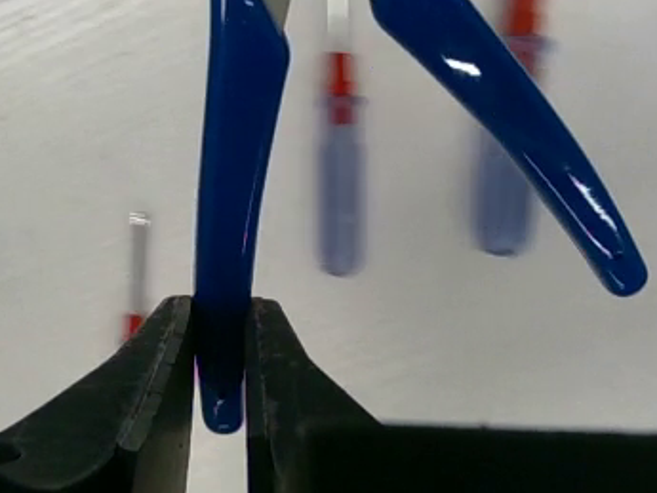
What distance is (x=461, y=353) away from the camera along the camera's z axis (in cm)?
31.2

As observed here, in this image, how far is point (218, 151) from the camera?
126mm

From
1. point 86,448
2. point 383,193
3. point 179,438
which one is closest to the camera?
point 86,448

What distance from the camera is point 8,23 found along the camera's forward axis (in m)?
0.260

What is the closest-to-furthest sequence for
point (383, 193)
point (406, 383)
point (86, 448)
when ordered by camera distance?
point (86, 448)
point (383, 193)
point (406, 383)

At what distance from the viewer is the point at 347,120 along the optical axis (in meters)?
0.282

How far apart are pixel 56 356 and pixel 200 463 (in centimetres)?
7.6

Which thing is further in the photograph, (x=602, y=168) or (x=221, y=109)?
(x=602, y=168)

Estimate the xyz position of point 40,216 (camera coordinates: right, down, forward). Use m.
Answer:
(-0.112, -0.012, 0.279)

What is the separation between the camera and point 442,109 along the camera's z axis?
0.285 m

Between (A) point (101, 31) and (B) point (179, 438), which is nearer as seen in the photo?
(B) point (179, 438)

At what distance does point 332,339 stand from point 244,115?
0.627ft

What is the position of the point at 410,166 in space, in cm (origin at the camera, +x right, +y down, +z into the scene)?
(3.1, -3.1, 28.9)

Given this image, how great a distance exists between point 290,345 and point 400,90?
0.606 ft

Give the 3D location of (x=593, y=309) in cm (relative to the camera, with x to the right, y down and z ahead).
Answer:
(10.5, 2.5, 31.2)

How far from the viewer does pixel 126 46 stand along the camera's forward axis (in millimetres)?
266

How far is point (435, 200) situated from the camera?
0.294 m

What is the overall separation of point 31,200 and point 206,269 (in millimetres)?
173

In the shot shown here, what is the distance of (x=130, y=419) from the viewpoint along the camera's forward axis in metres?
0.084

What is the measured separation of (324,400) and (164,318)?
0.148 ft

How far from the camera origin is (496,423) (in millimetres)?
322

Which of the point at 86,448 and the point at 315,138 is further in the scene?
the point at 315,138

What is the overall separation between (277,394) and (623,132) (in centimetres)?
24.1
